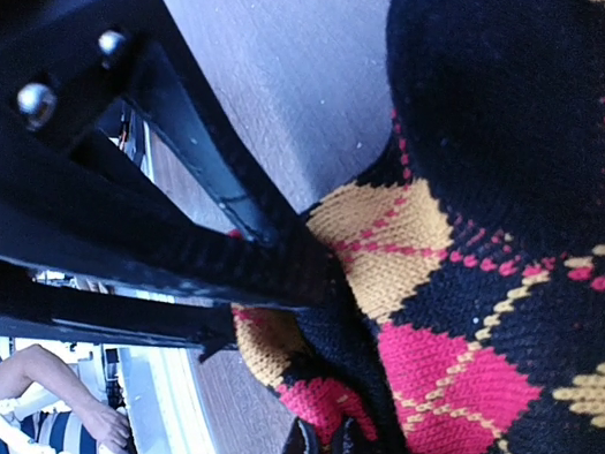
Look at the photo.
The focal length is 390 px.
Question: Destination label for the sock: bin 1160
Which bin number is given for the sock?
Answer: The sock should go in bin 1160.

Question: Tell me the distance from the viewpoint to the sock located at <523, 295>. Answer in inches.
Answer: 2.1 inches.

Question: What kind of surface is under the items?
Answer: A plain greyish surface

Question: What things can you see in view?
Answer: A black gripper, a patterned knit sock, a grey surface and a person's arm are in view.

Question: Depth reading at the spot at pixel <438, 232> (inches)?
Answer: It's 2.7 inches away.

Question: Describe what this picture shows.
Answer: A black gripper is pinching a dark knit sock with pink and yellow diamonds, with a person's arm in the background.

Question: What's the z-distance of the spot at pixel <277, 119> from the camera (inches)?
Answer: Maybe 5.2 inches.

